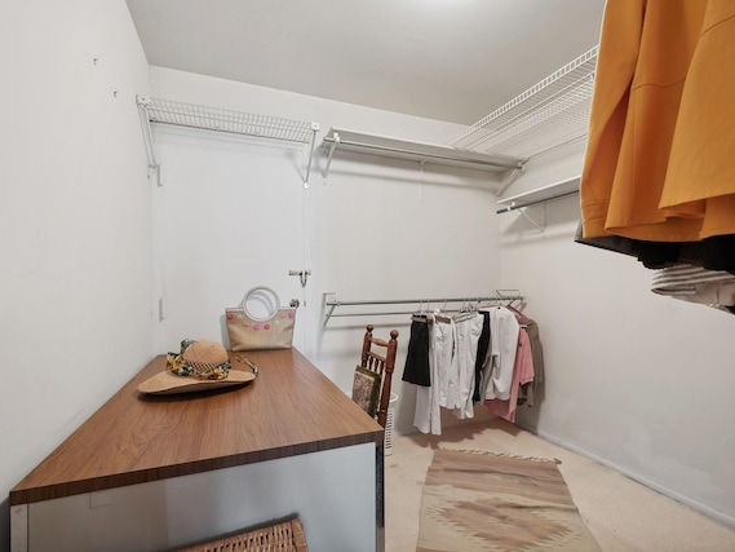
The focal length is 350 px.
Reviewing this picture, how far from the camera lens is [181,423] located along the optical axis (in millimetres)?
1035

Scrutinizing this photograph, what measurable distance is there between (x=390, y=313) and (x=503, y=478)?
4.18 ft

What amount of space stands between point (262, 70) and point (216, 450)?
7.18 feet

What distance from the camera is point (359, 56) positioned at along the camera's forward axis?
2052 mm

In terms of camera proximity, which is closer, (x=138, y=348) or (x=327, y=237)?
(x=138, y=348)

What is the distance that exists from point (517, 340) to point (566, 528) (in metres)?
1.14

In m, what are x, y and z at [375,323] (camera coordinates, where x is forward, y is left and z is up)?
(2.68, -0.06, -0.36)

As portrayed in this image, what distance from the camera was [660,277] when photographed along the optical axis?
793mm

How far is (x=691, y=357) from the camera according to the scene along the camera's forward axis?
185cm

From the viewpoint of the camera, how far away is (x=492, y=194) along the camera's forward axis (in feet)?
10.1

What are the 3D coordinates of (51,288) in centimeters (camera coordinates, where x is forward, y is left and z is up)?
(92, 80, -3)

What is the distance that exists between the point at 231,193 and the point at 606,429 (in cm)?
284

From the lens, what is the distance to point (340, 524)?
95 centimetres

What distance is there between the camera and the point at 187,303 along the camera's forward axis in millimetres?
2180

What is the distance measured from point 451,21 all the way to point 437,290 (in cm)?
179

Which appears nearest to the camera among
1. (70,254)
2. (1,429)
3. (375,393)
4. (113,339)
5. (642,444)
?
(1,429)

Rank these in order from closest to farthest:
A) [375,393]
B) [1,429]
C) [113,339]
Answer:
[1,429] → [113,339] → [375,393]

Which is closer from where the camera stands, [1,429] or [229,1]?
[1,429]

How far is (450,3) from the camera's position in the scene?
5.34ft

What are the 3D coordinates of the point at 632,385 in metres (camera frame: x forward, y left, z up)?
(2.12, -1.61, -0.67)

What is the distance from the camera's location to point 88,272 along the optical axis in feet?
3.75

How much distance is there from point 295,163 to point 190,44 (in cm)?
84

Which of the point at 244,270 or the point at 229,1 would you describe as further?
the point at 244,270
